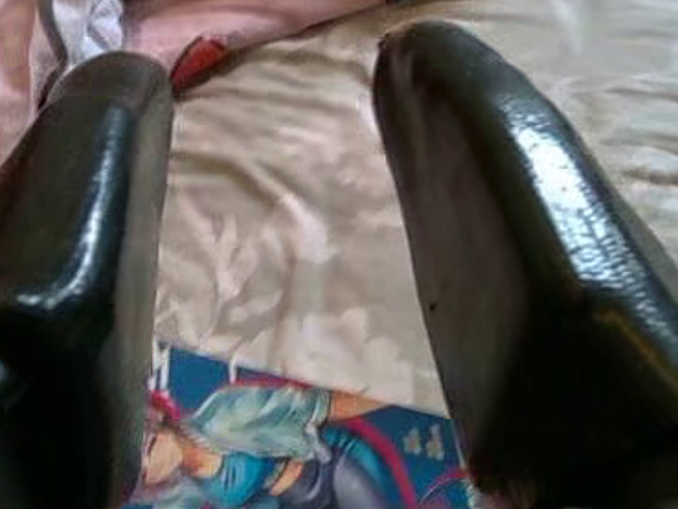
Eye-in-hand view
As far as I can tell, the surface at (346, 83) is 524 mm from the camera.
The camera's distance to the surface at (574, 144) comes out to 70 mm.
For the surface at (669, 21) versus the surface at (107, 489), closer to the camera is the surface at (107, 489).
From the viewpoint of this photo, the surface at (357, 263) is 437 mm away.
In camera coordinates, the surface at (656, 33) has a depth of 561 mm.
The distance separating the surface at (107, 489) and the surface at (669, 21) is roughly 600 mm.
